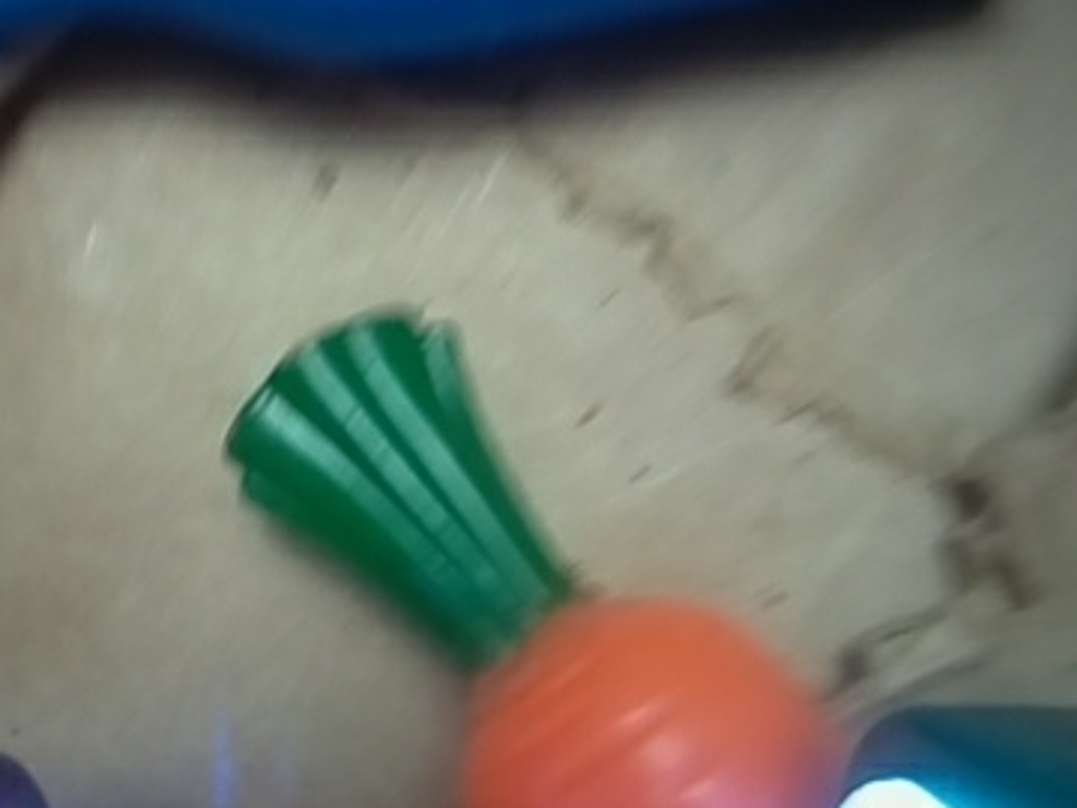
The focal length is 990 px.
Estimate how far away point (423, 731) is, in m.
0.096
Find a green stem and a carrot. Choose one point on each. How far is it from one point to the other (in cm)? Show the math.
Green stem: pixel (360, 444), depth ≈ 8.4 cm
Carrot: pixel (653, 767), depth ≈ 7.3 cm
Offset in the image plane ≈ 3.3 cm
Depth offset = 8.4 - 7.3 = 1.1 cm
Distance = √(offset in the image plane² + depth offset²) = √(3.3² + 1.1²) = 3.5 cm
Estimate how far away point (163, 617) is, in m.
0.099
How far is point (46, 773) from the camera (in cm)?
9.8
